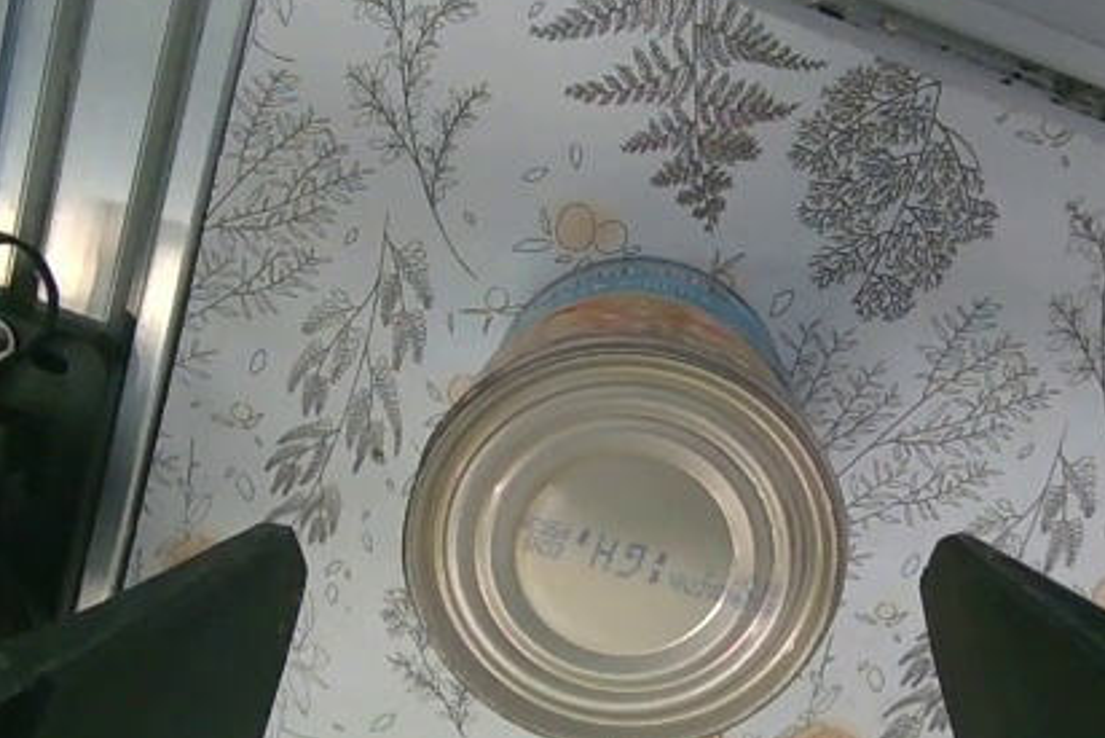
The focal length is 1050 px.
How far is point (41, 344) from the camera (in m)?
0.294
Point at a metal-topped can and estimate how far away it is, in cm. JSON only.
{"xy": [628, 521], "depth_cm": 19.5}
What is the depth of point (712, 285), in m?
0.280
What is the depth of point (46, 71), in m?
0.281
